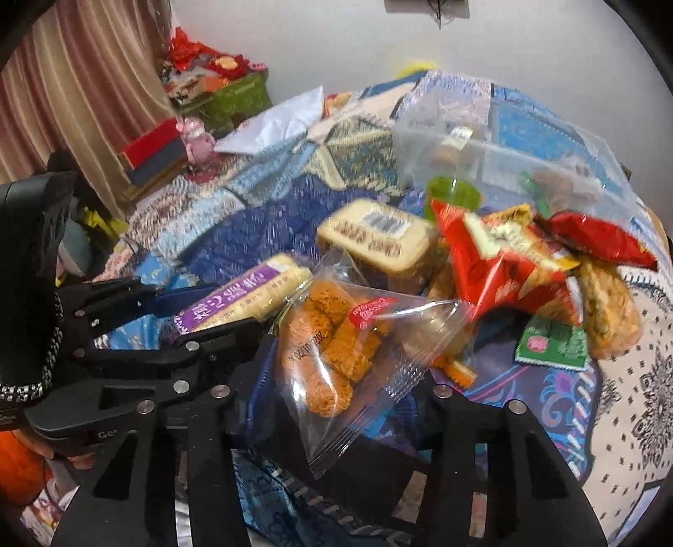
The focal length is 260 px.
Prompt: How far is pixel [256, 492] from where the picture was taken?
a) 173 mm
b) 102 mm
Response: b)

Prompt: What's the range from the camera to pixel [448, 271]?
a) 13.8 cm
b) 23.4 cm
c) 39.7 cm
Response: a)

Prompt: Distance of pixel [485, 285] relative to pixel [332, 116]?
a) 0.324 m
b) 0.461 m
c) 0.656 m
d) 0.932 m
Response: b)

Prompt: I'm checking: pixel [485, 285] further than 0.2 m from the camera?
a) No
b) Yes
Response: a)

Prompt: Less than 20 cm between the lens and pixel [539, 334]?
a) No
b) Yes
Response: b)

